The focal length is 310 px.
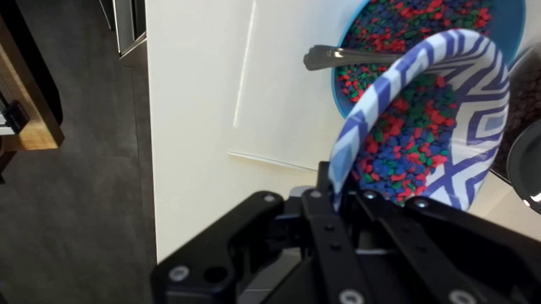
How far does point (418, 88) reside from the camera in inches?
7.04

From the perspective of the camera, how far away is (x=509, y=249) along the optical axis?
0.313ft

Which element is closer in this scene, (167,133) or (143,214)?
(167,133)

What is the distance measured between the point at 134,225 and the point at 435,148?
1.956 metres

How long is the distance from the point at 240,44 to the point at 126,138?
4.307ft

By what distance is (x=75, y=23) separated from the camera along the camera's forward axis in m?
1.113

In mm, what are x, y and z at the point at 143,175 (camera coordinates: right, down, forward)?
(-676, 119, 1625)

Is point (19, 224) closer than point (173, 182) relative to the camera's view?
No

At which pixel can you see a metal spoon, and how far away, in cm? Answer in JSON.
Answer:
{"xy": [338, 56], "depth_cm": 26.3}

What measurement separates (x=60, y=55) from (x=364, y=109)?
4.584 ft

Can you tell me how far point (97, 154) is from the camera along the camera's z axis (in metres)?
1.502

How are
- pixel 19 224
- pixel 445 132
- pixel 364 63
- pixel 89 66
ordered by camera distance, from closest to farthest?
pixel 445 132 → pixel 364 63 → pixel 89 66 → pixel 19 224

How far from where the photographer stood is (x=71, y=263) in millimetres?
2012

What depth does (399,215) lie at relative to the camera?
10.7cm

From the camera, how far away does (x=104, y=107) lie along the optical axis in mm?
1345

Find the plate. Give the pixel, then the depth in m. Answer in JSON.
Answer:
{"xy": [479, 126], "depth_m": 0.187}

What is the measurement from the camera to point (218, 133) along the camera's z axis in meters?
0.395

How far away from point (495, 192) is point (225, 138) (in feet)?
1.424

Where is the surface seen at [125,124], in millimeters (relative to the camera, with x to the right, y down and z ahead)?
(-670, -129, 1411)
